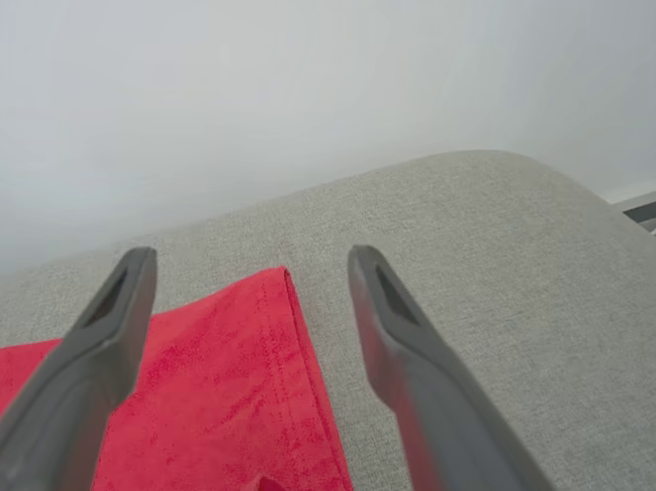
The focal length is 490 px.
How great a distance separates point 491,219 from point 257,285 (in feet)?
0.541

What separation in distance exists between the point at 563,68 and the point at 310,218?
39.8 cm

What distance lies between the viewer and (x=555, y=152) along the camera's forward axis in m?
0.642

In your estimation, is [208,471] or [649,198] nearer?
[208,471]

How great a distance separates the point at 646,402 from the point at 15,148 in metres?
0.492

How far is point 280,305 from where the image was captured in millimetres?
254

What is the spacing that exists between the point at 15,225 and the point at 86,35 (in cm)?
21.4

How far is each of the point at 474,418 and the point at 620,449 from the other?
0.189 m

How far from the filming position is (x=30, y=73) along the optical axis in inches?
15.01

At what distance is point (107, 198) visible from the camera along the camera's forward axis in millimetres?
477

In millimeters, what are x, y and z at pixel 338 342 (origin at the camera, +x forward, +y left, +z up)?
(256, -5, -49)

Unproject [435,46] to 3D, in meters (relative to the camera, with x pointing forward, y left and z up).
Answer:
(0.496, -0.109, 0.202)

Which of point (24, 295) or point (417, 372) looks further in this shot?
point (24, 295)

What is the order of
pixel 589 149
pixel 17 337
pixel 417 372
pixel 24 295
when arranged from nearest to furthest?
pixel 417 372 → pixel 17 337 → pixel 24 295 → pixel 589 149

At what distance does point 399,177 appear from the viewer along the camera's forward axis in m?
0.385

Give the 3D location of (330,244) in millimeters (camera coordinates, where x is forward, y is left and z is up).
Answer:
(319, -1, 1)

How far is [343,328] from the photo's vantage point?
263 mm

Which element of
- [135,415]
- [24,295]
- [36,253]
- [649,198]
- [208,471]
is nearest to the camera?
[208,471]

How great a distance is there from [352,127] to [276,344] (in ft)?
1.087

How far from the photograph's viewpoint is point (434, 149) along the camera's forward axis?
22.69 inches

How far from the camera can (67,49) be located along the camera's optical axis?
380mm

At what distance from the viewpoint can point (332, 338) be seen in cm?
25.7

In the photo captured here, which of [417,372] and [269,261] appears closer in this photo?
[417,372]
